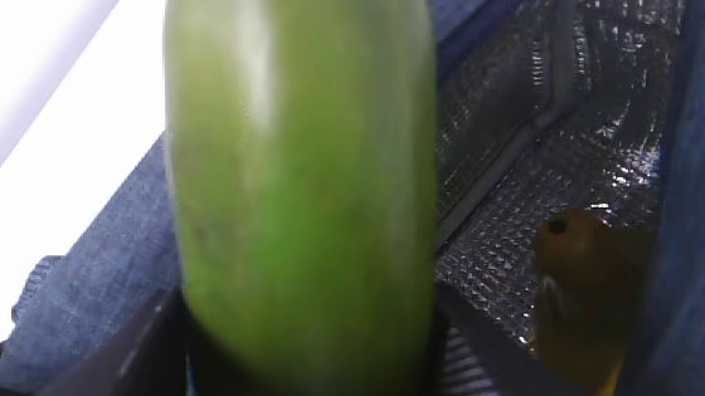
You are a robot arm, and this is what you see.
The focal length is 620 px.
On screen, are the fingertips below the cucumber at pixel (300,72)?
Yes.
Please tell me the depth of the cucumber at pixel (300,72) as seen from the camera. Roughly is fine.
Approx. 8cm.
